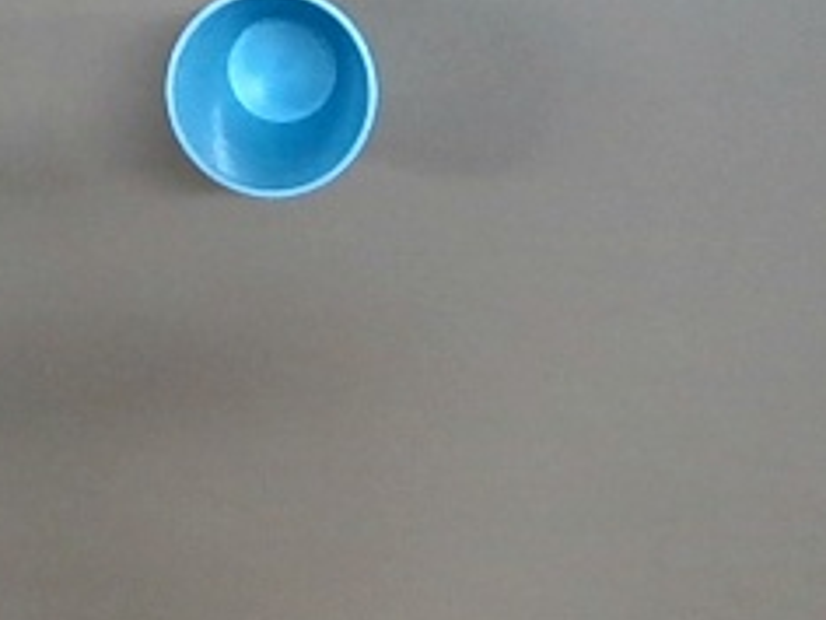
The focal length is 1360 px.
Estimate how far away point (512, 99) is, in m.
0.597
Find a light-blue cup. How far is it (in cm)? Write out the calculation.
Location: (271, 71)
Endpoints: (166, 92), (376, 92)
Span in the image = 376 - 166 = 210 px
Real span: about 8.7 cm
Distance from the camera = focal length * real span / span in the image = 1360 * 8.7 / 210 = 56.3 cm
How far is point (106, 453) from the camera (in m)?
0.636
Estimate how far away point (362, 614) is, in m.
0.645
